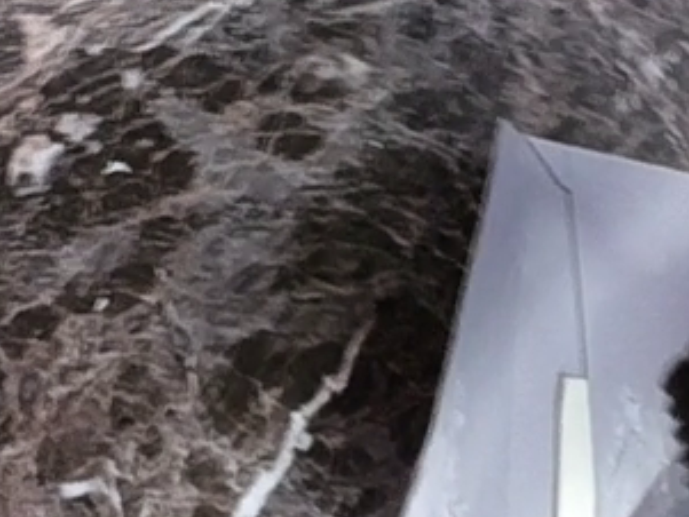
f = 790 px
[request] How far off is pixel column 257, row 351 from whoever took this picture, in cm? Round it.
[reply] 20 cm
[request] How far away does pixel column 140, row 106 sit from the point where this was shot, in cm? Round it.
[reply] 20 cm
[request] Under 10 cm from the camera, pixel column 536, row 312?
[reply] No
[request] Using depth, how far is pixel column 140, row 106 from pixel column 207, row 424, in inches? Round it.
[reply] 3 in
